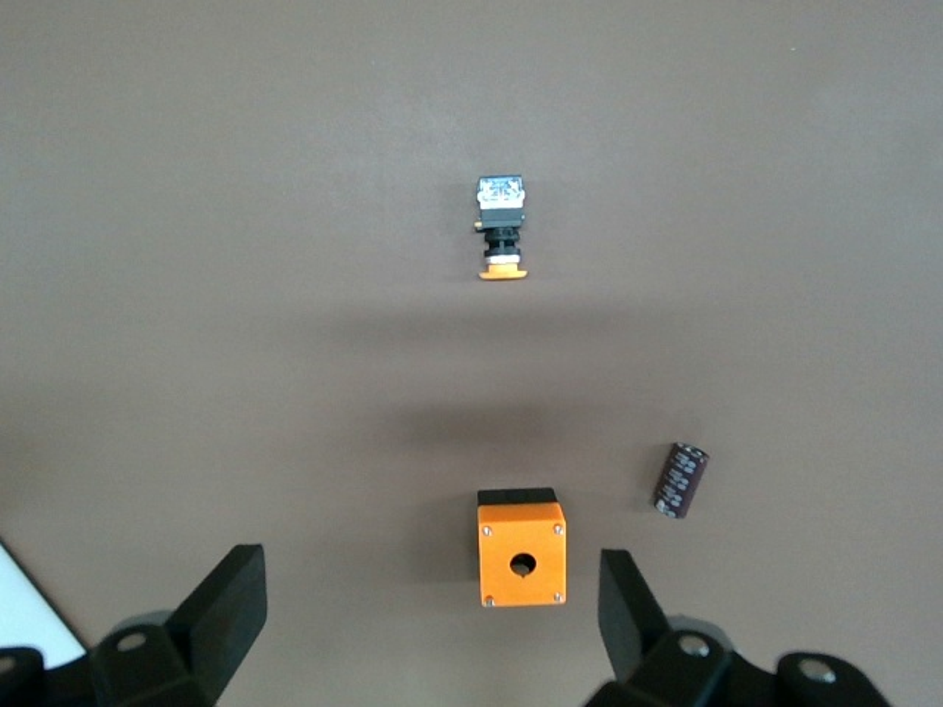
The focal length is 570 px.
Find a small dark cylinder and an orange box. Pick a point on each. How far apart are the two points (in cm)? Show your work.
Small dark cylinder: pixel (682, 479), depth: about 50.0 cm
Orange box: pixel (520, 550), depth: about 47.0 cm
Gap in the image plane: about 15.4 cm
Depth gap = 50.0 - 47.0 = 3.0 cm
Distance = sqrt(gap in the image plane^2 + depth gap^2) = sqrt(15.4^2 + 3.0^2) = 15.7 cm
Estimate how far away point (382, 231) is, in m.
0.472
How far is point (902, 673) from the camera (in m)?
0.578
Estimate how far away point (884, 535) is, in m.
0.543
